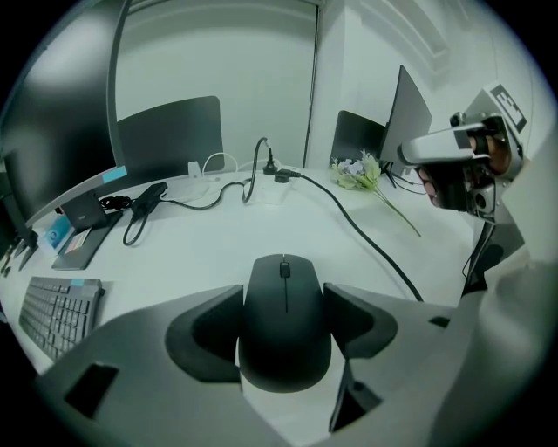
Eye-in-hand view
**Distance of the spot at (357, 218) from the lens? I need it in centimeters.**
roughly 25.4 cm

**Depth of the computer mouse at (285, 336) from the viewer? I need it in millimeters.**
roughly 79 mm

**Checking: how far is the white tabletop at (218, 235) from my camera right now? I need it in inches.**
roughly 7.7 in

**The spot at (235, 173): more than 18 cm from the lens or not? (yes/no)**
yes

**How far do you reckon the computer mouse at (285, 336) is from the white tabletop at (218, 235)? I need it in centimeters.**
roughly 16.8 cm

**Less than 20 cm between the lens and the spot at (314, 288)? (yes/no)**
yes

